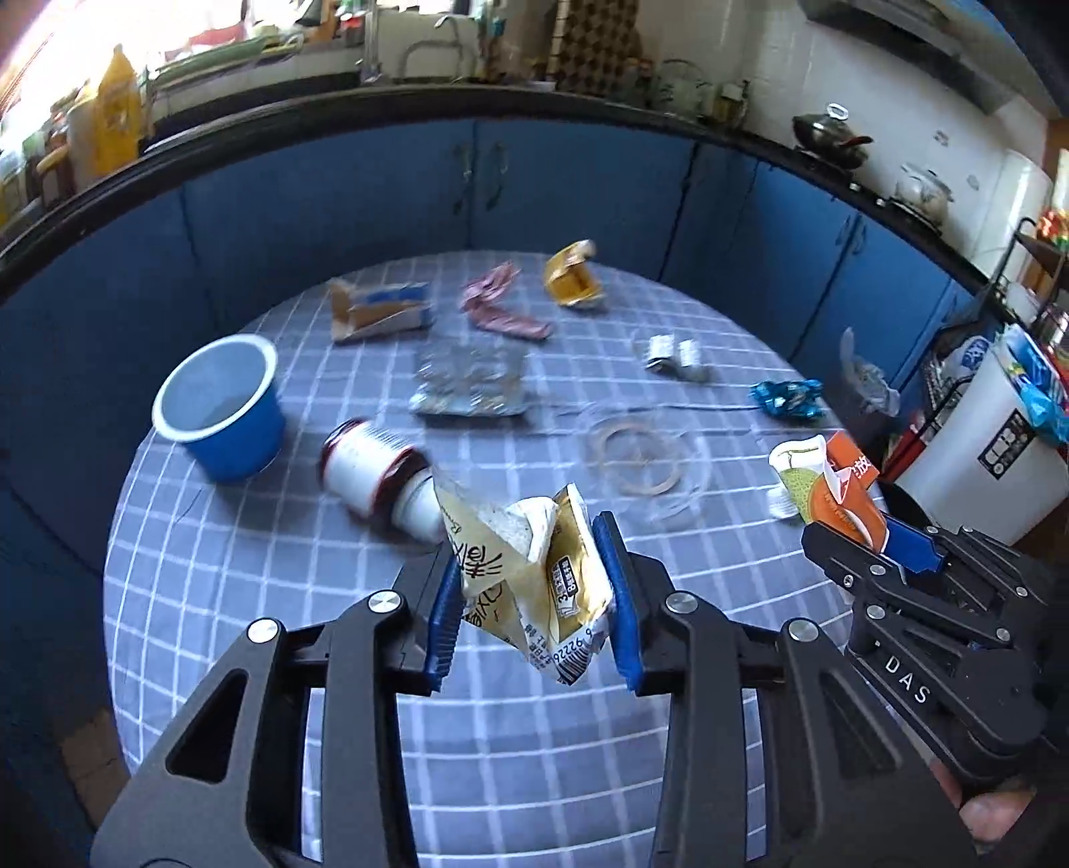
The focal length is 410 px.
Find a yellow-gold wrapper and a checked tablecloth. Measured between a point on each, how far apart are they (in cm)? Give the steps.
Yellow-gold wrapper: at (572, 277), depth ≈ 35.9 cm
Checked tablecloth: at (266, 601), depth ≈ 16.3 cm
Difference across the image ≈ 28.3 cm
Depth difference = 35.9 - 16.3 = 19.6 cm
Distance = √(difference across the image² + depth difference²) = √(28.3² + 19.6²) = 34.4 cm
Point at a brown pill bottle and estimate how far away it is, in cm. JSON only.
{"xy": [375, 471], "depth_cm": 17.6}
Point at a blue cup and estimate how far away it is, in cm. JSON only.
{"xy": [221, 407], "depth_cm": 22.2}
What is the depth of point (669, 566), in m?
0.21
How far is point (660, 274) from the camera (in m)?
1.15
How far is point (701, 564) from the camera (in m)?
0.21
